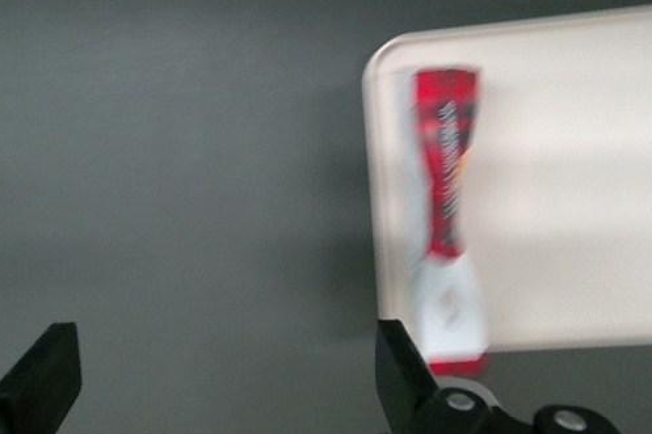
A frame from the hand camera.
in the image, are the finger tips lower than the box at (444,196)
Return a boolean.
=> True.
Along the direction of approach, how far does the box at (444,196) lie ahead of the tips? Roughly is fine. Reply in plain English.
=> 16 centimetres ahead.
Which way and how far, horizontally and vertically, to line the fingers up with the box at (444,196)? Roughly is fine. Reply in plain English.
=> Shift it 13 centimetres right and 0 centimetres up.
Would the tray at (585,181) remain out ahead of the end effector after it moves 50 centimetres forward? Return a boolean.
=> False
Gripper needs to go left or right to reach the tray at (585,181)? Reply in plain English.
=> For the tray at (585,181), it's right.
